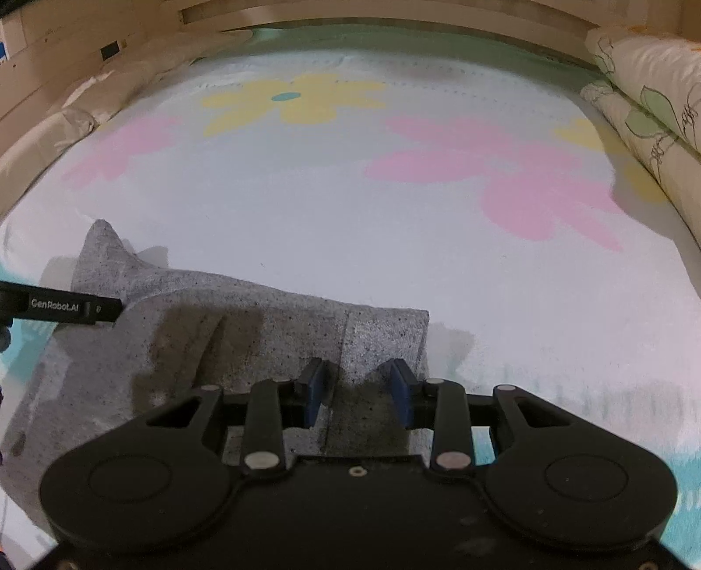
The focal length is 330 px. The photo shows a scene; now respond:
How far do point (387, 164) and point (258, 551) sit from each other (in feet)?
1.10

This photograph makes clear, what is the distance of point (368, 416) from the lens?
13.3 centimetres

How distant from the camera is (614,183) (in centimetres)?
31.6

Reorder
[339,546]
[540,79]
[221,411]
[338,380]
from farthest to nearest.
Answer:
[540,79], [338,380], [221,411], [339,546]

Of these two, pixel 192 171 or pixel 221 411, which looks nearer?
pixel 221 411

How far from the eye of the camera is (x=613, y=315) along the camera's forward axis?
20.8cm

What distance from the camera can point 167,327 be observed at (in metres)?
0.16

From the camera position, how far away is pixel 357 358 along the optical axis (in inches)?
5.52

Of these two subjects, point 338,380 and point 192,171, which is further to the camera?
point 192,171

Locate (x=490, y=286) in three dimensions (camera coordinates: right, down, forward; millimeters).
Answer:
(96, -1, 228)

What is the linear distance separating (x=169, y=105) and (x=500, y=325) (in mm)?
708

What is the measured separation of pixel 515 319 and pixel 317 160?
25.5 centimetres

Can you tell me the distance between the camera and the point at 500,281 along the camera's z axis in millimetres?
230

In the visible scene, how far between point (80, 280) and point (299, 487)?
0.29 metres

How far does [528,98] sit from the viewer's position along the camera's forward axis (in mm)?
467

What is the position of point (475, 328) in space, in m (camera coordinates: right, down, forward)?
(0.077, 0.027, 0.208)

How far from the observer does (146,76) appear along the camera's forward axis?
62.2cm

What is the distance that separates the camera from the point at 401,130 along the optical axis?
370 mm

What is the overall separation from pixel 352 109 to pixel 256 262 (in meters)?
0.29

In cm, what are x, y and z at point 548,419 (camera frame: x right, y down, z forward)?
(4.9, 3.4, 7.0)

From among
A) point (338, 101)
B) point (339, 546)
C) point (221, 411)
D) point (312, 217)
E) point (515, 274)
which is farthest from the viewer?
point (338, 101)

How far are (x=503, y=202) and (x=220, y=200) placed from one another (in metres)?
0.28

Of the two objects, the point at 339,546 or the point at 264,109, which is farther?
the point at 264,109
